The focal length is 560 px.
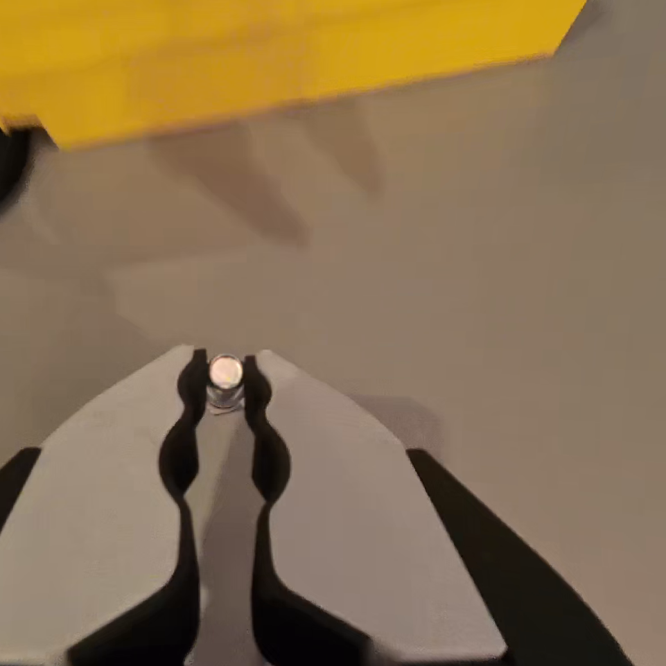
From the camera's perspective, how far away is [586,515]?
23.5 centimetres

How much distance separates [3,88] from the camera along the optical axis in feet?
0.80

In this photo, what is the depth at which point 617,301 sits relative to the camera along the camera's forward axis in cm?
27.4

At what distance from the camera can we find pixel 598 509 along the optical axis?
0.24 m

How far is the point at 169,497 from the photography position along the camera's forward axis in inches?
3.16

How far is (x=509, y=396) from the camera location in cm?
25.3

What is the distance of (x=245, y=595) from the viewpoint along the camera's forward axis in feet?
0.69

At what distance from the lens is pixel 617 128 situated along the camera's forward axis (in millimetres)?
313
